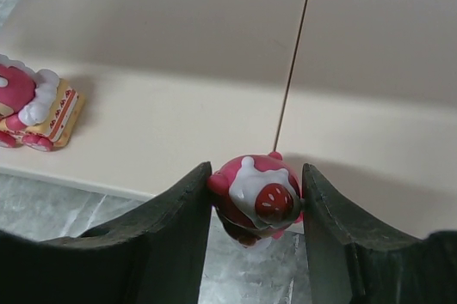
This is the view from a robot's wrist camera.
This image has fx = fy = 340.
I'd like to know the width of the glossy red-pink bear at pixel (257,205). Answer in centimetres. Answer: That'd be about 3.4 centimeters.
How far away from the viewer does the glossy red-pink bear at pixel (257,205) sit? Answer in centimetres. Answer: About 12.2 centimeters from the camera.
